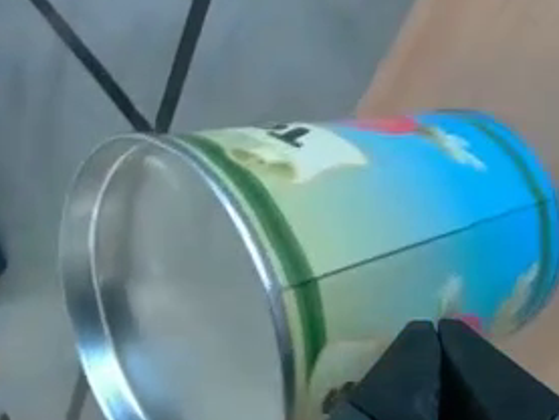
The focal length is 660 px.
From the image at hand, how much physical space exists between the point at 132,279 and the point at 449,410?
7.1 centimetres

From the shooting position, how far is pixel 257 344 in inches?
4.30

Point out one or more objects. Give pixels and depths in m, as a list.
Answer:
- blue-and-green can [386, 249]: 0.112 m

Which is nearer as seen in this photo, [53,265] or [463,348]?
[463,348]

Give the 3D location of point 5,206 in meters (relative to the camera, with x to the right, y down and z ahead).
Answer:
(-1.124, -0.009, 2.888)

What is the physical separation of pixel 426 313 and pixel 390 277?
1.3 centimetres

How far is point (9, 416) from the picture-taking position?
3267mm

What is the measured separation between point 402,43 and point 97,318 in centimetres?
11.1

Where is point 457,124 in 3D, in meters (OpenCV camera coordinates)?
(0.044, -0.021, 0.156)

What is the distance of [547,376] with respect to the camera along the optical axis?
6.66 inches

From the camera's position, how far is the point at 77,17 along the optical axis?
224.0cm

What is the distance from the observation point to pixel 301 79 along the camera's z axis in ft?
5.153

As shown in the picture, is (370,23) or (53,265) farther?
(53,265)

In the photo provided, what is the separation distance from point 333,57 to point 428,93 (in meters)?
1.339

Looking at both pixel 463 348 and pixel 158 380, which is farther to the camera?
pixel 158 380

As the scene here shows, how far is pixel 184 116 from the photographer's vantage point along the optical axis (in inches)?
76.05

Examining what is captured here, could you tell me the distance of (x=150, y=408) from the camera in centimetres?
13.5

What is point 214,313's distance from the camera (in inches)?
4.57
